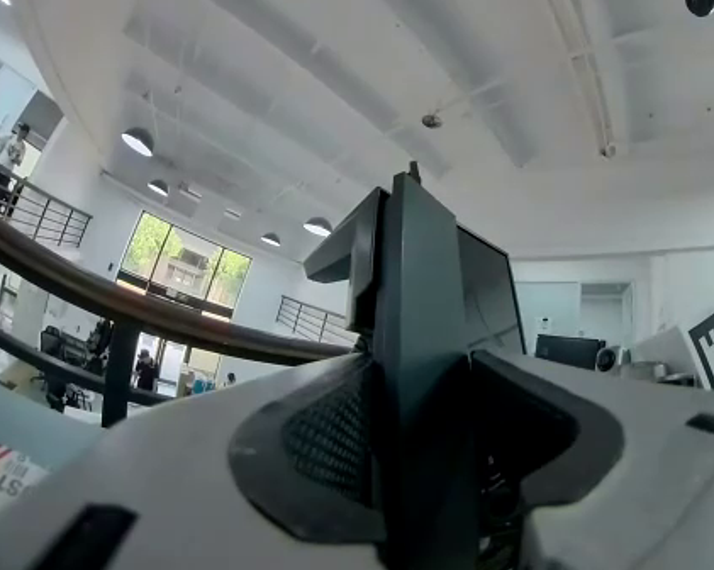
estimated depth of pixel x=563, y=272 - 354 centimeters
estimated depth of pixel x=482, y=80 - 194 centimeters
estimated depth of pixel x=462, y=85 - 209 centimeters
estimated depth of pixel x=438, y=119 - 195 centimeters
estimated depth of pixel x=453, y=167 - 358 centimeters
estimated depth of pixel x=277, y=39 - 229 centimeters
